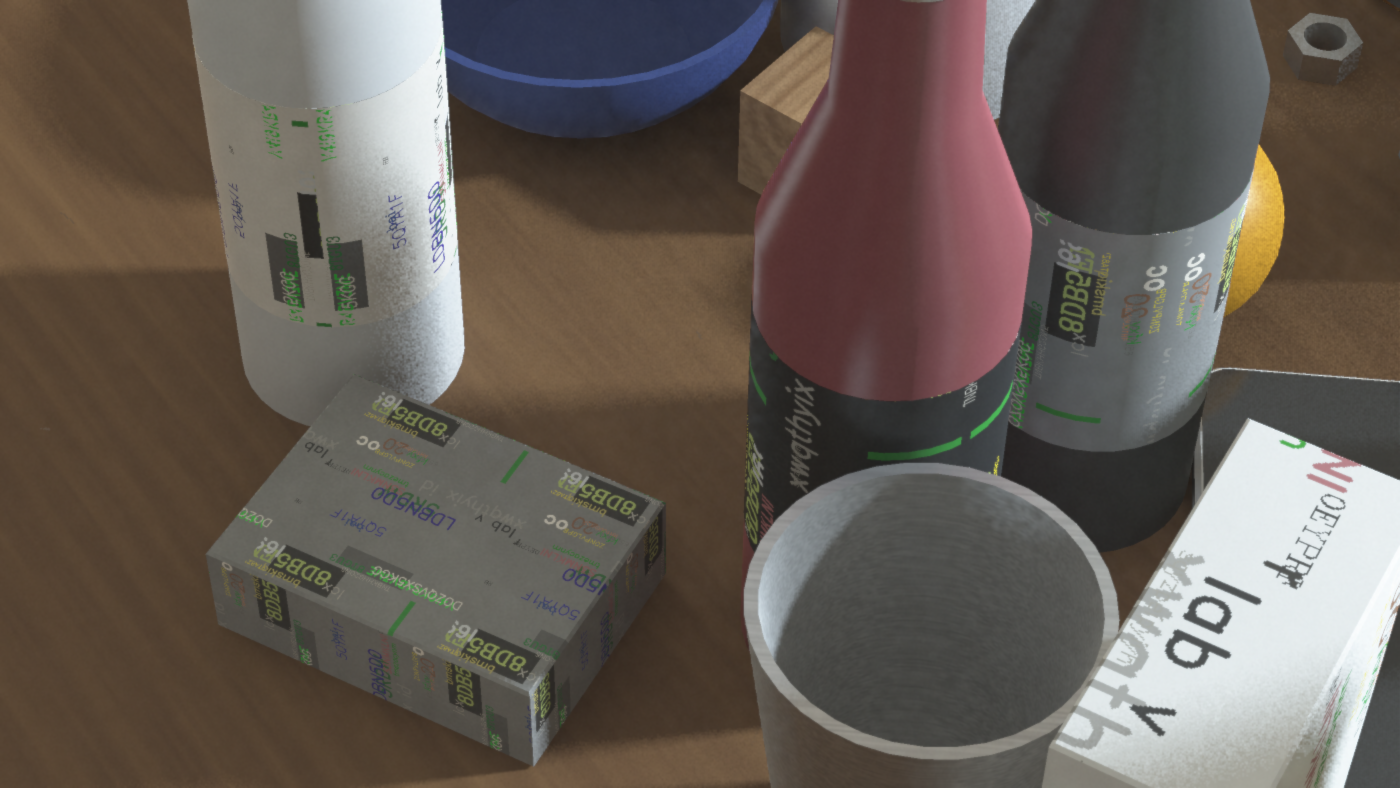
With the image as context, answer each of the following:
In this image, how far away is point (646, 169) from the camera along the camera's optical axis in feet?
2.783

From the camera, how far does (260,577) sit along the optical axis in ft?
2.330

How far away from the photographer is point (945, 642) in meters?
0.674

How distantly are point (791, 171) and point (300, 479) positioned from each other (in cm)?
17.5

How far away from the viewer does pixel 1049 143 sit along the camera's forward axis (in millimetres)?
661

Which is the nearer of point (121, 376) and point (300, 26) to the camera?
point (300, 26)

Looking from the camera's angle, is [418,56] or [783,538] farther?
[418,56]

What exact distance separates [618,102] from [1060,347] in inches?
6.61

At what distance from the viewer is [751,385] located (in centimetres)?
66.8

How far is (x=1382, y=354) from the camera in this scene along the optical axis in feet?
2.635

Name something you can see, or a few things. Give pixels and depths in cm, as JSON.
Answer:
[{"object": "nut", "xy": [1326, 38], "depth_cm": 88.3}]

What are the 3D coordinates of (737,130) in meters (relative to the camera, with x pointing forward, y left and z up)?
(0.860, -0.011, 0.077)

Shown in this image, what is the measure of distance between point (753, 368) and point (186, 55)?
0.288 m

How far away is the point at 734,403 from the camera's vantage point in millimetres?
788

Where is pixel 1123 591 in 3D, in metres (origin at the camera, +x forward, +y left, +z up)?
(0.747, -0.107, -0.050)

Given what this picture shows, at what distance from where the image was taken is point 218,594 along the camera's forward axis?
2.380 feet

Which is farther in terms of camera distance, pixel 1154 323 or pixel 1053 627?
pixel 1154 323
